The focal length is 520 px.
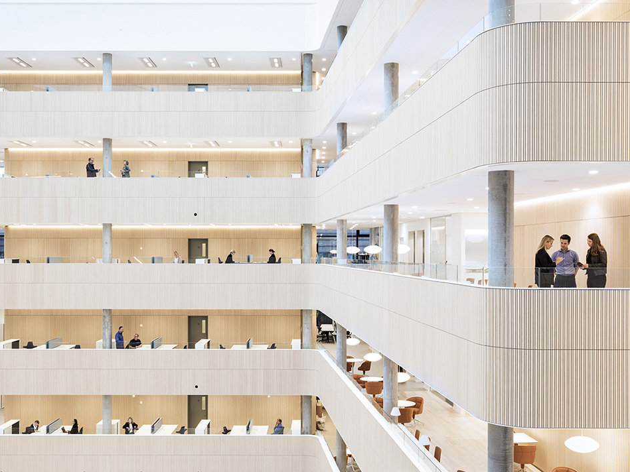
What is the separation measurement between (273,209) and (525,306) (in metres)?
14.9

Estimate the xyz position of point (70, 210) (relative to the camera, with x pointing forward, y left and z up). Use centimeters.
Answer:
(2089, 984, 103)

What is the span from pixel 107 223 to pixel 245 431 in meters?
9.99

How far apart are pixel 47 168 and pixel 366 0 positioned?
16.9 m

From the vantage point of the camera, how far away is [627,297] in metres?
7.01

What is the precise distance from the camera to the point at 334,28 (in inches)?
762

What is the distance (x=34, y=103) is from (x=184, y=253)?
28.6 feet

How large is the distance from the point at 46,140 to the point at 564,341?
21.1 metres

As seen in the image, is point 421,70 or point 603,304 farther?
point 421,70

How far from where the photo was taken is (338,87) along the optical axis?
55.7ft

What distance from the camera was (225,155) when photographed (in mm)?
23900

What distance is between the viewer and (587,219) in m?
11.4

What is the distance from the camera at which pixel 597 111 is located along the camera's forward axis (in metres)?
7.09

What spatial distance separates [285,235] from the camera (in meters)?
24.1

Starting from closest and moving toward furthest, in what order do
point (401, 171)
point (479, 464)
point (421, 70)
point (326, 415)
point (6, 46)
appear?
point (479, 464)
point (401, 171)
point (421, 70)
point (6, 46)
point (326, 415)

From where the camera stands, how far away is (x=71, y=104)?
828 inches

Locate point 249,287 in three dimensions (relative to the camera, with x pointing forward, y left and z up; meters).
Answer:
(21.09, 2.65, -2.07)

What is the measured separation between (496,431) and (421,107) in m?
5.76

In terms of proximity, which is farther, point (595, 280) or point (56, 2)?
point (56, 2)

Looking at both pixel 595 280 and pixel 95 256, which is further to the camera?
pixel 95 256

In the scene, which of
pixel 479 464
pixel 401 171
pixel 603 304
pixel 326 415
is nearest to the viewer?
pixel 603 304

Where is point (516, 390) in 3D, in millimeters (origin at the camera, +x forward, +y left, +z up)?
(7198, -2760, -2111)

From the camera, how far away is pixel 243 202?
21.2 m
